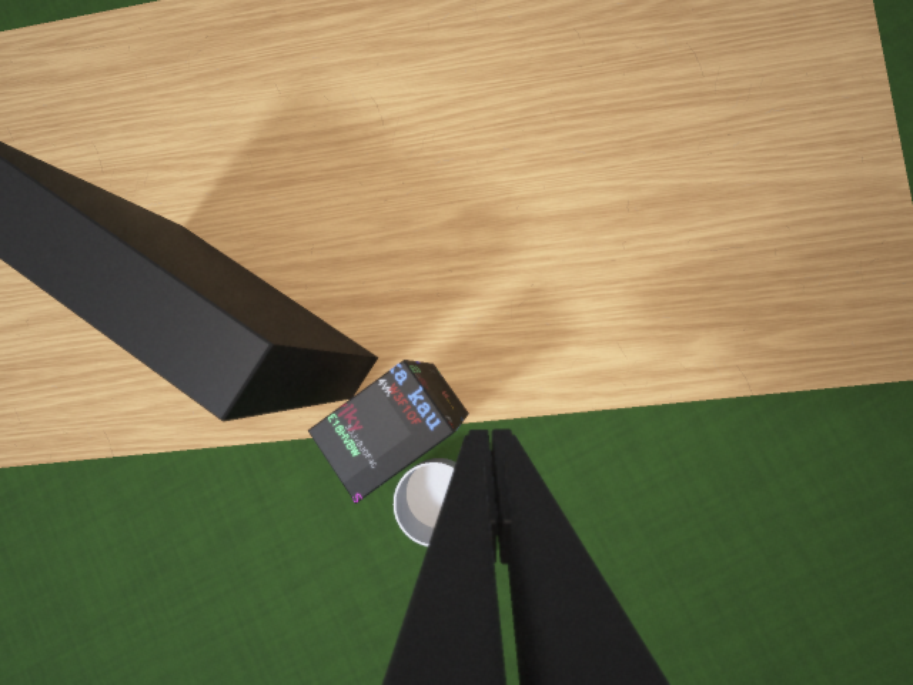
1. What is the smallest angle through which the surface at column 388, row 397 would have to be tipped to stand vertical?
90°.
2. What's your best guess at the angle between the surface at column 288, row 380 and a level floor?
90°.
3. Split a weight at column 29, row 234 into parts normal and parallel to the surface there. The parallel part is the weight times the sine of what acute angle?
0°.
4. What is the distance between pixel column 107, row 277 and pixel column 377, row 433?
11 cm.
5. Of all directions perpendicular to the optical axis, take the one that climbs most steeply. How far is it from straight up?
83°.
